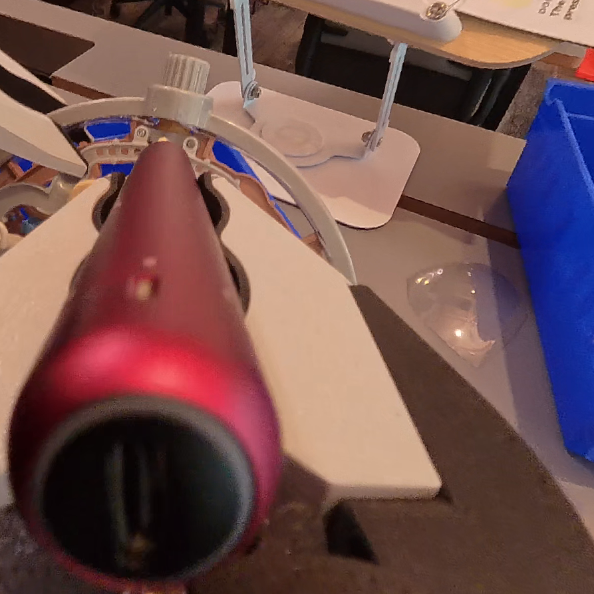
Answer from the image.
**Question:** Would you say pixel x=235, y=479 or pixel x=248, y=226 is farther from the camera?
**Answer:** Pixel x=248, y=226.

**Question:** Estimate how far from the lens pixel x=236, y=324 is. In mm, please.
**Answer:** 63 mm.

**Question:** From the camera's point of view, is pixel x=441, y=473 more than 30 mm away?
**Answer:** Yes.

